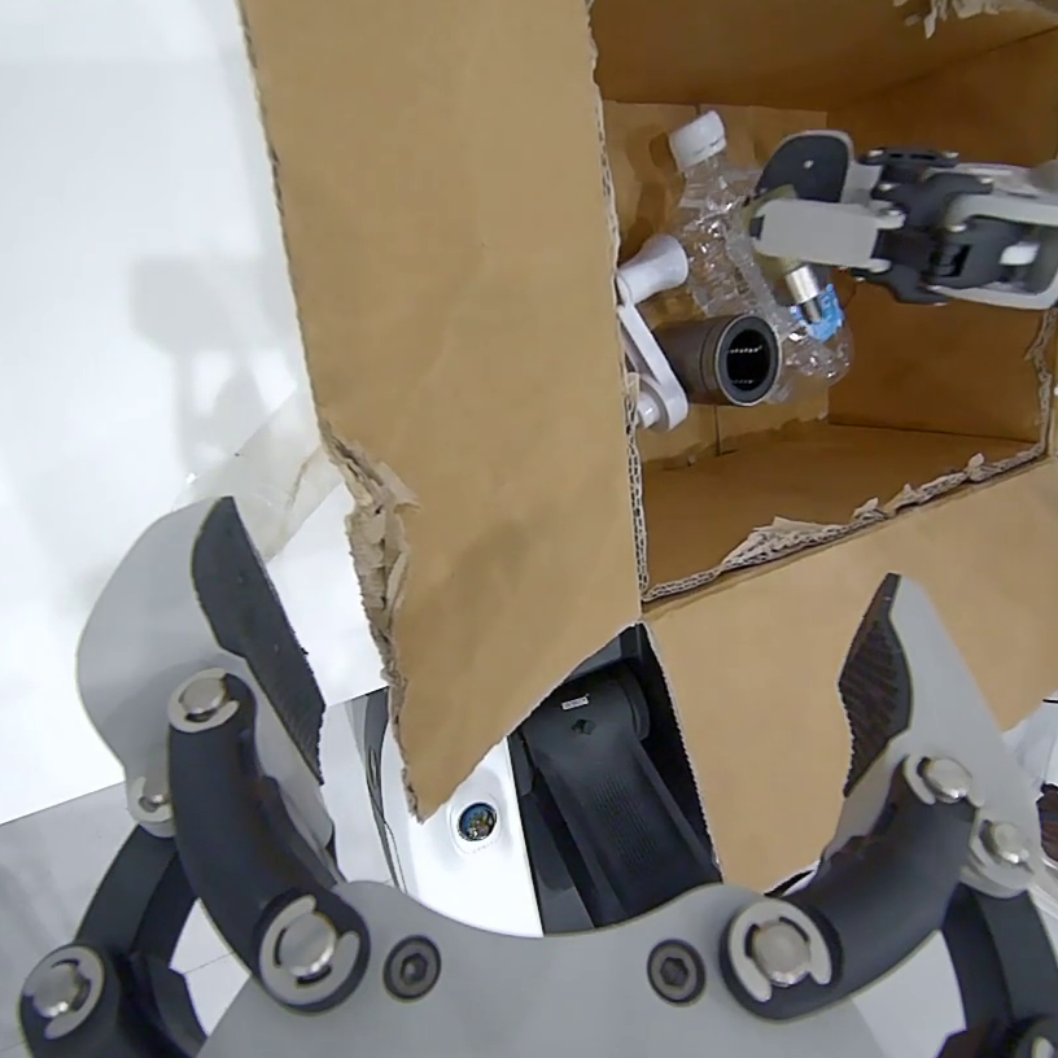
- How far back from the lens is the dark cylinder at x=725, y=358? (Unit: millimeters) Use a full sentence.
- Seen from the camera, the dark cylinder at x=725, y=358 lies at a depth of 330 millimeters.
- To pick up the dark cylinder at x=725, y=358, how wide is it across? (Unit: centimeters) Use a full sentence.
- The real-world width of the dark cylinder at x=725, y=358 is close to 5.7 centimeters.
